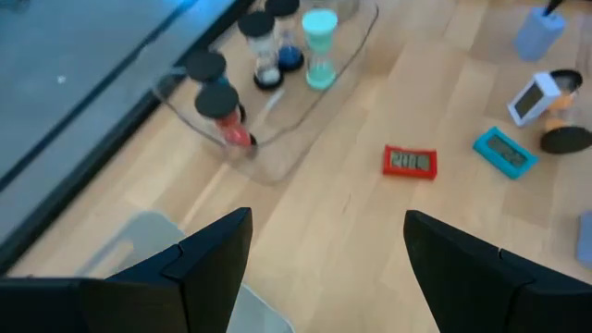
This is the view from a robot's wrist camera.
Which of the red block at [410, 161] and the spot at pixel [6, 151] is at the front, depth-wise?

red block at [410, 161]

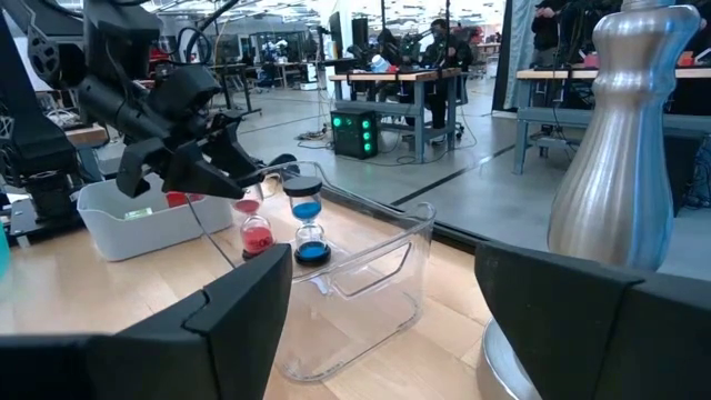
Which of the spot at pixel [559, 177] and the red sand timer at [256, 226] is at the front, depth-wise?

red sand timer at [256, 226]

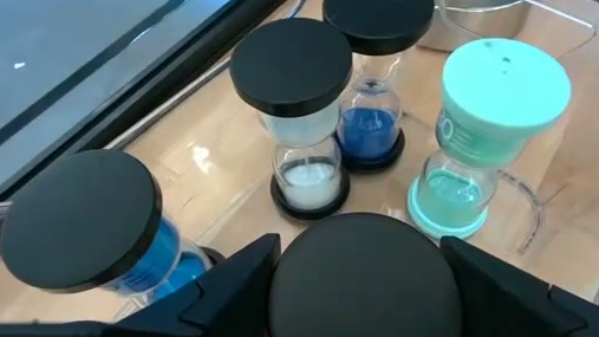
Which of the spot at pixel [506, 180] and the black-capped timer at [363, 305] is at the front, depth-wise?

black-capped timer at [363, 305]

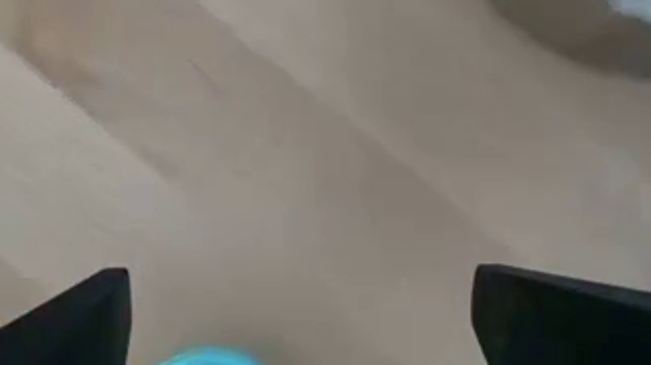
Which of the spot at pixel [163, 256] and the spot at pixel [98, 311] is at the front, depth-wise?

spot at pixel [98, 311]

